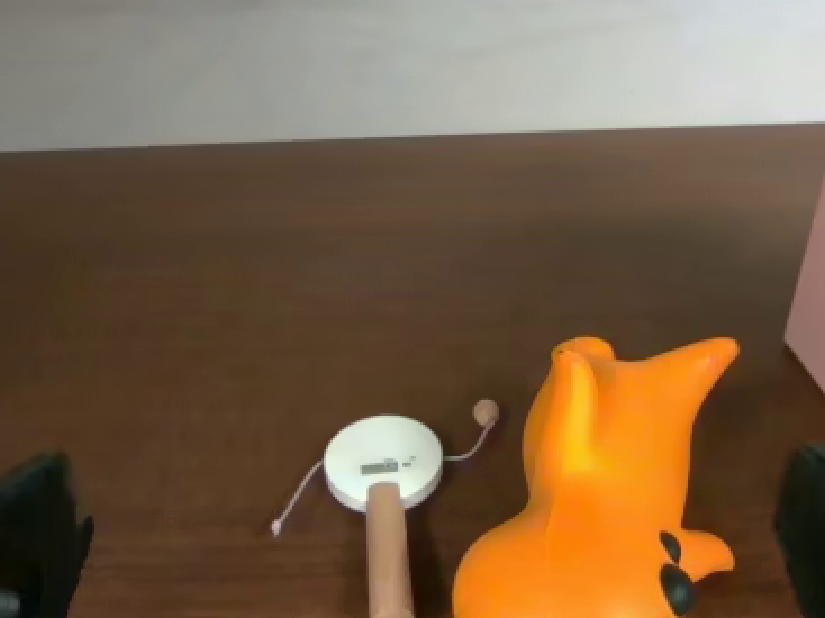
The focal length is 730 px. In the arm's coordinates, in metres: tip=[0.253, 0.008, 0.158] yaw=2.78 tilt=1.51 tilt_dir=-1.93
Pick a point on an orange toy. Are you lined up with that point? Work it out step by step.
Orange toy: at (603, 475)
Going straight down, the gripper lands: below the image
Offset right in the image ≈ 0.049 m
Offset up in the image ≈ 0.097 m
Image right, in the arm's axes = (cos(yaw), sin(yaw)) = (cos(2.78), sin(2.78)) = (-0.935, 0.354)
Image up, in the arm's axes = (-sin(yaw), cos(yaw)) = (-0.354, -0.935)
Move = offset right × image right + offset up × image up = 0.049 × (-0.935, 0.354) + 0.097 × (-0.354, -0.935) = (-0.080, -0.073) m
New position = tip + move = (0.253, 0.008) + (-0.080, -0.073) = (0.173, -0.065) m
Distance to move = √((-0.080)² + (-0.073)²) = 0.108 m
Lined up (within 0.02 m)? 0.108 ≥ 0.02, so no
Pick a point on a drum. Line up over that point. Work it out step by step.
Drum: at (381, 475)
Going straight down, the gripper lands: below the image
Offset right in the image ≈ -0.029 m
Offset up in the image ≈ 0.144 m
Image right, in the arm's axes = (cos(yaw), sin(yaw)) = (cos(2.78), sin(2.78)) = (-0.935, 0.354)
Image up, in the arm's axes = (-sin(yaw), cos(yaw)) = (-0.354, -0.935)
Move = offset right × image right + offset up × image up = -0.029 × (-0.935, 0.354) + 0.144 × (-0.354, -0.935) = (-0.024, -0.145) m
New position = tip + move = (0.253, 0.008) + (-0.024, -0.145) = (0.229, -0.137) m
Distance to move = √((-0.024)² + (-0.145)²) = 0.147 m
Lined up before the move (within 0.02 m)? 0.147 ≥ 0.02, so no
